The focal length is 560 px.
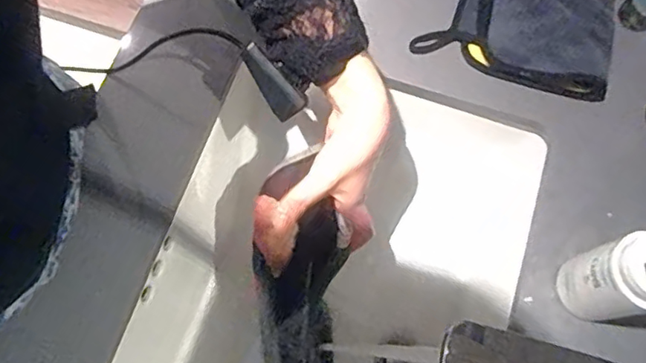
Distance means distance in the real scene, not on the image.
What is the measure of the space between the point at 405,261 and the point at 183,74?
333mm

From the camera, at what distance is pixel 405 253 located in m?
0.678

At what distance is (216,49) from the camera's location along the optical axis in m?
0.585

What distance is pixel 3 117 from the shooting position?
28.0cm

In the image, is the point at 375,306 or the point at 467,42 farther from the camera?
the point at 375,306

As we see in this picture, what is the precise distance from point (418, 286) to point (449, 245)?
0.199 ft

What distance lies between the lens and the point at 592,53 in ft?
1.854

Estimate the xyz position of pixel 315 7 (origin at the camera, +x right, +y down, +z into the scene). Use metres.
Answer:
(-0.006, -0.126, 0.405)

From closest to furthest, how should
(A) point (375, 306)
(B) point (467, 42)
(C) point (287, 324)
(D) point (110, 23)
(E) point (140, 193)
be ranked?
(C) point (287, 324)
(E) point (140, 193)
(B) point (467, 42)
(A) point (375, 306)
(D) point (110, 23)

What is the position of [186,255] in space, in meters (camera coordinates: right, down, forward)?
(-0.148, 0.080, 0.601)

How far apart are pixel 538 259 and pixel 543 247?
1.5 centimetres

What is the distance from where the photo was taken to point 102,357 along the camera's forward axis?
1.701 ft

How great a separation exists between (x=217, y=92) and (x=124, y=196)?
0.138 metres

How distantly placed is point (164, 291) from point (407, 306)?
0.277 m

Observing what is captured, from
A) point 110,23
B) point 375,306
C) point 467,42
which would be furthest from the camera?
point 110,23

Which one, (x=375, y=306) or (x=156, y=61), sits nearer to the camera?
(x=156, y=61)

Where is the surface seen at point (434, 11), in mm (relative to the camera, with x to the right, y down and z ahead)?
(118, -181, 604)

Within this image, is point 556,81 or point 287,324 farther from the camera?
point 556,81

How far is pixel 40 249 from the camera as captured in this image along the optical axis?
388 mm

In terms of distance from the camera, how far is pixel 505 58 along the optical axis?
0.580m

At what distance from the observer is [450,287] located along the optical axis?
66.1 cm

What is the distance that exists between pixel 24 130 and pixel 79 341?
286mm

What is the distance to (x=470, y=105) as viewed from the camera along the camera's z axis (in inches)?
23.39
